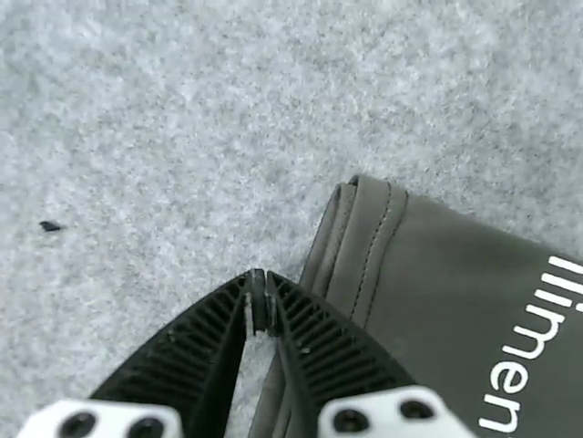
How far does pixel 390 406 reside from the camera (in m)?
0.074

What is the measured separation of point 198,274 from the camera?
14.4 centimetres

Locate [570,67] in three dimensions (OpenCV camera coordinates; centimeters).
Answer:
(10.4, -5.3, 14.8)

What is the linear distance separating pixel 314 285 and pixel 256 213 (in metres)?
0.032

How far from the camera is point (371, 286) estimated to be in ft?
0.457

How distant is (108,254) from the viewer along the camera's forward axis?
143 mm

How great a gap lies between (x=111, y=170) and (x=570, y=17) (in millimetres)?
170

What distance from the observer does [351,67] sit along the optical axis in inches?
5.67

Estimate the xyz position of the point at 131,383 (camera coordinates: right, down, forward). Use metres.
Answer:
(-0.030, 0.034, 0.083)

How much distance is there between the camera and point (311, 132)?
0.144 meters

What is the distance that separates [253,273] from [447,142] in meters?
0.082

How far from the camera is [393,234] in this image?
0.457 feet

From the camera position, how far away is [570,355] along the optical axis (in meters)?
0.143

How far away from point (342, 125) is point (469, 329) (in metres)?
0.082

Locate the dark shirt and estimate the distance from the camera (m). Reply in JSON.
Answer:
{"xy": [436, 301], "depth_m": 0.141}
